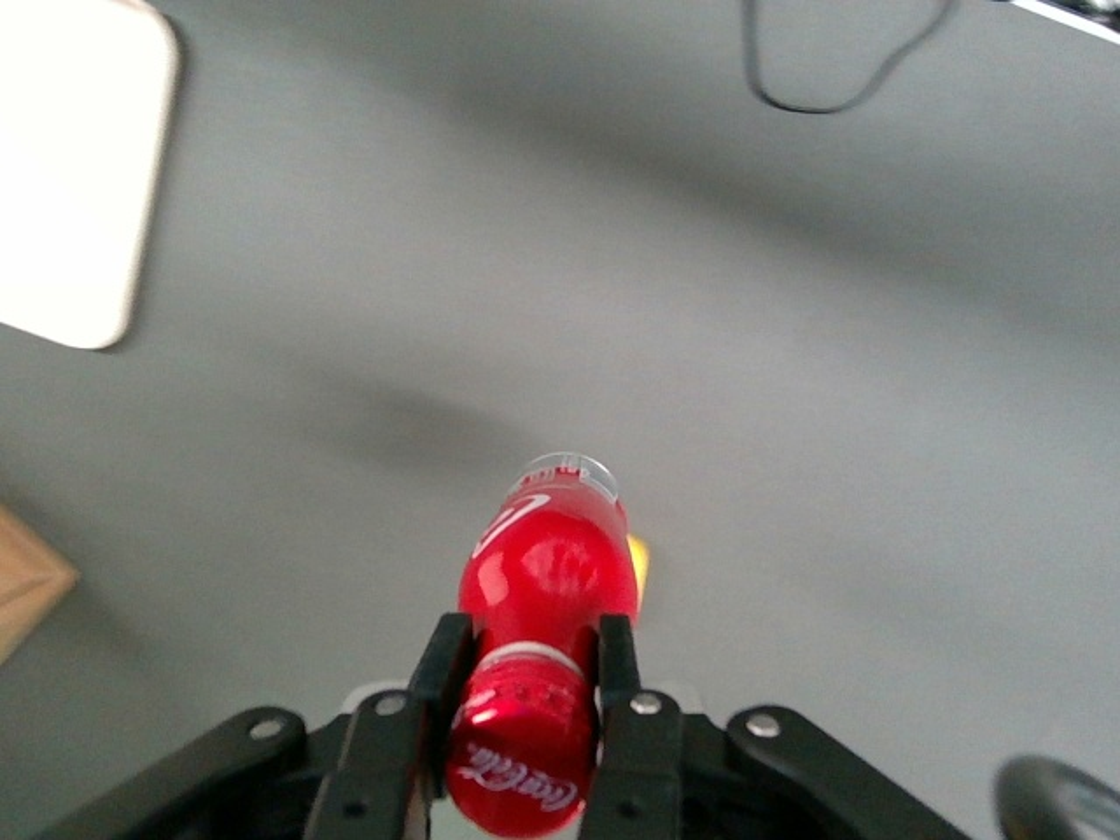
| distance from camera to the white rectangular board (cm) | 48.8 |
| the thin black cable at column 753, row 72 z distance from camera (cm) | 46.7 |
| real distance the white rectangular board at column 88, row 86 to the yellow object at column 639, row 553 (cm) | 54.3 |
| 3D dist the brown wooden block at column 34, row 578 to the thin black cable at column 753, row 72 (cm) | 68.6 |
